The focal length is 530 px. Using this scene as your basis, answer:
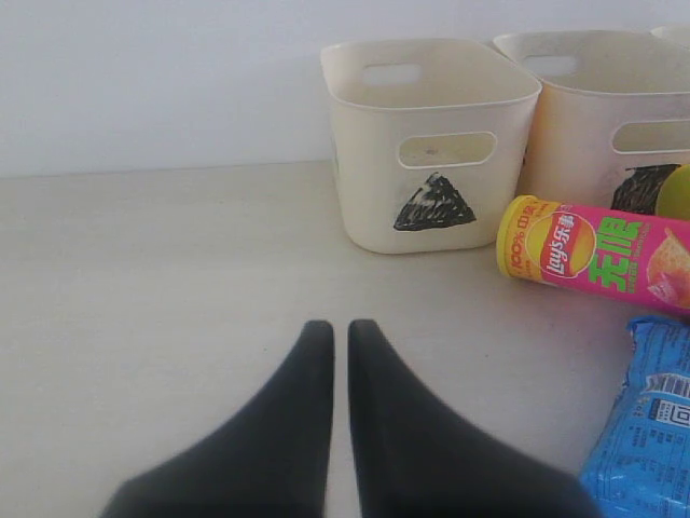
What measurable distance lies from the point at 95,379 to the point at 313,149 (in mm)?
402

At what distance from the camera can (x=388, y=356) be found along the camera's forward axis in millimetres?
97

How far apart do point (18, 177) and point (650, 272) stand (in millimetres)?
693

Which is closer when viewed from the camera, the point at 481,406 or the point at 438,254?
the point at 481,406

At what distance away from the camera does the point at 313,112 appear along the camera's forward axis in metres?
0.660

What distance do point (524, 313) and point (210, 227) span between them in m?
0.317

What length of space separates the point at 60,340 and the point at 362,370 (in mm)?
386

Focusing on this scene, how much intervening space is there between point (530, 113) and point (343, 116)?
150 mm

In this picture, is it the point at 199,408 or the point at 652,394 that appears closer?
the point at 652,394

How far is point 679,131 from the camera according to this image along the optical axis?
0.479 meters

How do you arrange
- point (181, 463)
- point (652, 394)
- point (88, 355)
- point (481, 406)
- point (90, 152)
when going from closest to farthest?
1. point (181, 463)
2. point (652, 394)
3. point (481, 406)
4. point (88, 355)
5. point (90, 152)

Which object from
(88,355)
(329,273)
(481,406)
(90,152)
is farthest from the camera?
(90,152)

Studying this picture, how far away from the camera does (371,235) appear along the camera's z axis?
48.4 centimetres

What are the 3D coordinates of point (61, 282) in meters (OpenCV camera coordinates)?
(-0.248, 0.042, 0.472)

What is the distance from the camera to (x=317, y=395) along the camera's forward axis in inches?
3.26

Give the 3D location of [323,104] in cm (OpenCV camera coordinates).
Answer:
(-2.3, -16.1, 65.5)

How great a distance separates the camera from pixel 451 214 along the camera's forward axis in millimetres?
466

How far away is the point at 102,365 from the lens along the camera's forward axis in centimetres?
38.2

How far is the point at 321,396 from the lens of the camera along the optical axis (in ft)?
0.272

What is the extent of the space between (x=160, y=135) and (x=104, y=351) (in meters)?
0.342

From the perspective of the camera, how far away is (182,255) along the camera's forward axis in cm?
50.5

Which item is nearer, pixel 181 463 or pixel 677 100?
pixel 181 463

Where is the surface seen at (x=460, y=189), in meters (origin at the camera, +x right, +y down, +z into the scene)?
(0.100, -0.039, 0.450)
